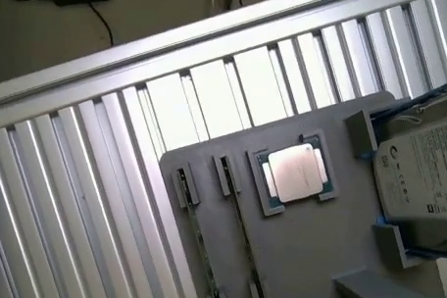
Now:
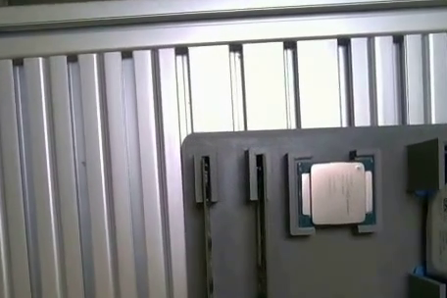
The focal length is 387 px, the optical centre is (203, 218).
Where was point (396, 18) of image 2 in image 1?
[311, 16]
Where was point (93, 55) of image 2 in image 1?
[70, 108]
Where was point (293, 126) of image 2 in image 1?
[247, 125]
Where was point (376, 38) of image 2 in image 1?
[299, 37]
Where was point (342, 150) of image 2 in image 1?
[291, 136]
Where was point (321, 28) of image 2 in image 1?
[250, 40]
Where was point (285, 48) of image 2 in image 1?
[226, 63]
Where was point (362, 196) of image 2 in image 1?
[316, 170]
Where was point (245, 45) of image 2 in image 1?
[192, 69]
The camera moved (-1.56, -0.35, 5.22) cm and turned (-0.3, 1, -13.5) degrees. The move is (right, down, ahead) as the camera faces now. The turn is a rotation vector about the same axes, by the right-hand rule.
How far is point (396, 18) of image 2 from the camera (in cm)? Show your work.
Match in image 1: (311, 16)
Lens distortion: small
Without the rotation = (311, 16) rotated by (0.3, -1, 13.5) degrees = (348, 45)
Shift in x = 348 - 396 = -48 px
Pixels from centre = 348 - 203 = 145 px
Depth = (focal length * move right - pixels from centre * move ahead) / shift = (387 * (-1.56) - 145 * 5.22) / (-48) = (-603.72 - 756.9) / (-48) = -1360.62 / (-48) = 28.3 cm
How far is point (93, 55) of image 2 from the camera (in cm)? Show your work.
Match in image 1: (70, 108)
Lens distortion: small
Without the rotation = (70, 108) rotated by (0.3, -1, 13.5) degrees = (92, 76)
Shift in y = 76 - 55 = 21 px
Pixels from centre = 76 - 218 = -142 px
Depth = (focal length * move down - pixels from centre * move ahead) / shift = (387 * (-0.35) - (-142) * 5.22) / 21 = (-135.45 - (-741.24)) / 21 = 605.79 / 21 = 28.8 cm
